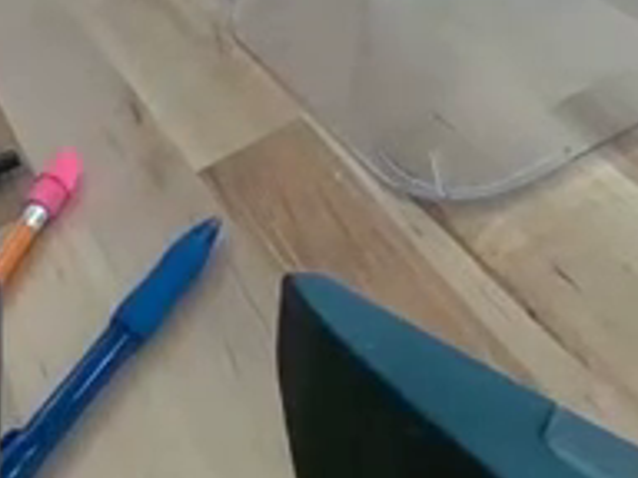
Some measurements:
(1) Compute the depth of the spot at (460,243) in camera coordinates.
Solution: Approximately 298 mm
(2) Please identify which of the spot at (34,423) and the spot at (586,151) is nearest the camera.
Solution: The spot at (34,423)
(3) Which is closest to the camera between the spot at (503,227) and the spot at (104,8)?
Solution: The spot at (503,227)
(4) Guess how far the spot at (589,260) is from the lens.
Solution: Approximately 288 mm
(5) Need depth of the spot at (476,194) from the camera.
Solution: Approximately 310 mm
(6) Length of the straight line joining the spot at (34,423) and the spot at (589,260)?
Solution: Approximately 144 mm
